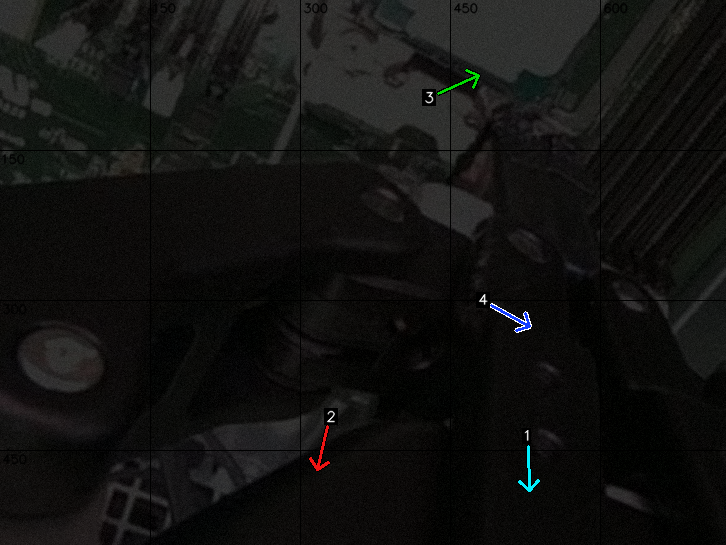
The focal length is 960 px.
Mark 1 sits 7.6 cm from the camera.
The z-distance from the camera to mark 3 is 22.6 cm.
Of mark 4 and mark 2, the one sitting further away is mark 4.
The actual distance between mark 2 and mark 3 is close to 16.3 cm.
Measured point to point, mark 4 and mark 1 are 2.7 cm apart.
